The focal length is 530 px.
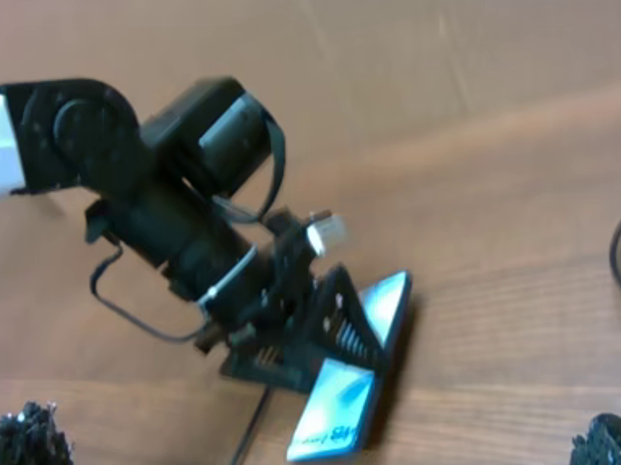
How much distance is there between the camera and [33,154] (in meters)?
0.294

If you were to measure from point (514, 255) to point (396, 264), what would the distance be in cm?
10.8

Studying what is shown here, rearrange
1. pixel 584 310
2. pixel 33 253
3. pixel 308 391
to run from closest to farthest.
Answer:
pixel 584 310
pixel 308 391
pixel 33 253

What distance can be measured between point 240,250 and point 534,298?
21.5 cm

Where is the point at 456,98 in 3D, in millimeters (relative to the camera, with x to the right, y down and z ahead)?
(171, -157, 612)

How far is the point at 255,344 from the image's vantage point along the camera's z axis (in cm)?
35.0

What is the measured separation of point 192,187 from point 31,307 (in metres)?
0.635

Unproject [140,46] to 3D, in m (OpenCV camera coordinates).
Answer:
(-0.233, -0.256, 0.736)

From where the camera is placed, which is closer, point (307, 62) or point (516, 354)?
point (516, 354)

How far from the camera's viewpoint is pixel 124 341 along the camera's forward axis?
622 mm

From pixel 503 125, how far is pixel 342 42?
0.209m

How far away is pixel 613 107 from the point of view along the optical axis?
1.634 feet

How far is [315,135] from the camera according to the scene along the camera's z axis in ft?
2.375

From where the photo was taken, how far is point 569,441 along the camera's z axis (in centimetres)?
29.2

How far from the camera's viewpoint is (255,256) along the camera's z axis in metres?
0.341

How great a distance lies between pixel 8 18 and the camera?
0.791 metres

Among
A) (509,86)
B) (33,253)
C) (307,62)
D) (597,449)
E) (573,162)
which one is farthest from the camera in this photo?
(33,253)

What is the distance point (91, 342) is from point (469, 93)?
1.791 feet

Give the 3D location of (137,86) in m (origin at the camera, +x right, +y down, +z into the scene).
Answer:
(-0.253, -0.214, 0.786)

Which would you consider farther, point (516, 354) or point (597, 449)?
point (516, 354)

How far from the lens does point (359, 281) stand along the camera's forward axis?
1.615 feet

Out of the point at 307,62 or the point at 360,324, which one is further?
the point at 307,62

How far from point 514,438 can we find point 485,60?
41.3 cm
